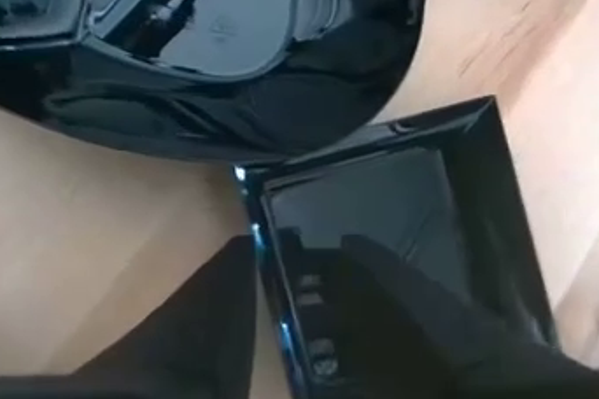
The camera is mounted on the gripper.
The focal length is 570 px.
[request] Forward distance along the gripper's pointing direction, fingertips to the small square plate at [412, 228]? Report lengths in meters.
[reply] 0.008 meters
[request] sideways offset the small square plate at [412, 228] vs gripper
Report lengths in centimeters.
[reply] Right 2.3 centimeters
